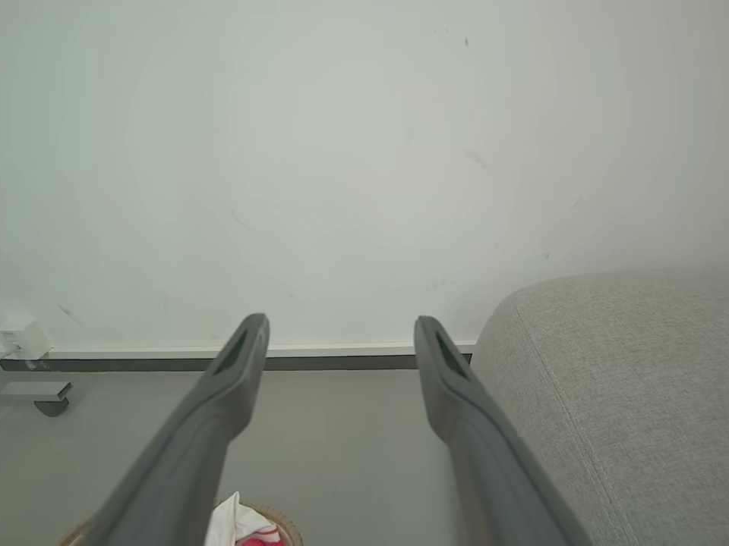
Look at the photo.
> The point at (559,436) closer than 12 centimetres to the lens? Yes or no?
no
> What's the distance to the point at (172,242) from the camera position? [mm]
Estimated at 720 millimetres.
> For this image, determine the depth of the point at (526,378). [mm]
347 millimetres.
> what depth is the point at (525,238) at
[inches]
About 26.3 inches from the camera.
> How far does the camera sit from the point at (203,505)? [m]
Roughly 0.064 metres.
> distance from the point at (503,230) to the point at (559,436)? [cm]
Straight line: 44.4 centimetres.
